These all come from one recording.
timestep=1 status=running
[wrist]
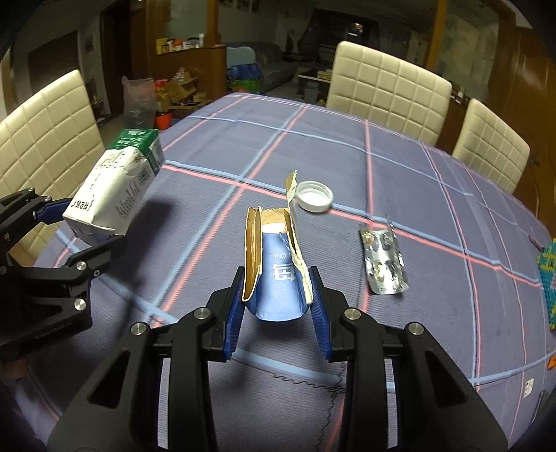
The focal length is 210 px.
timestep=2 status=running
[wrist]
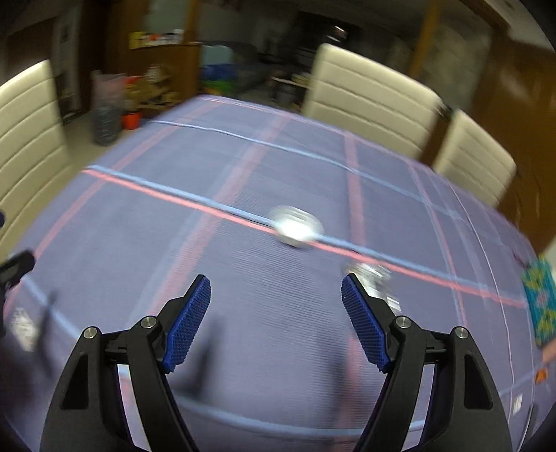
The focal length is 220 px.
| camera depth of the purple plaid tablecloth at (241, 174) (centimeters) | 26.0 |
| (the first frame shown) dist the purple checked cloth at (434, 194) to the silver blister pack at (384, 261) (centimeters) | 20.5 |
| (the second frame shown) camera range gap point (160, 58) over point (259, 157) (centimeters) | 118.6 |
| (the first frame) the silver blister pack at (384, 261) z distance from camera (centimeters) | 17.8 |
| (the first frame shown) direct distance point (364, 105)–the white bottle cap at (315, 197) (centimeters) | 52.3 |
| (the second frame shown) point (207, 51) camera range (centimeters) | 186.0 |
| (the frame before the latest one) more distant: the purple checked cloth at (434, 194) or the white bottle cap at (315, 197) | purple checked cloth |
